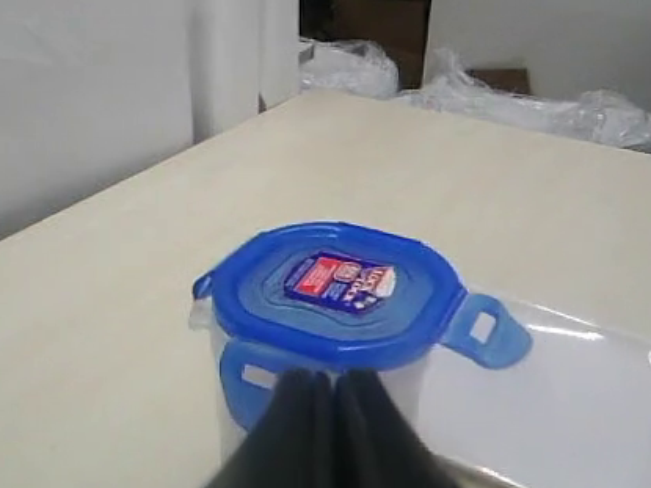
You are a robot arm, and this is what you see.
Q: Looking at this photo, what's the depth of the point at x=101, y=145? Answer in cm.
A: approx. 75.0 centimeters
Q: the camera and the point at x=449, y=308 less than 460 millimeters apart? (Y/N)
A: Y
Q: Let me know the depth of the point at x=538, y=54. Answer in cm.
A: approx. 245.3 centimeters
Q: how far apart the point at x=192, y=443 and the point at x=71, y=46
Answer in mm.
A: approx. 402 millimeters
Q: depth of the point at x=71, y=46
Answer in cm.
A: approx. 68.6 centimeters
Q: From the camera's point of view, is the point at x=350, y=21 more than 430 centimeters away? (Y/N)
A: N
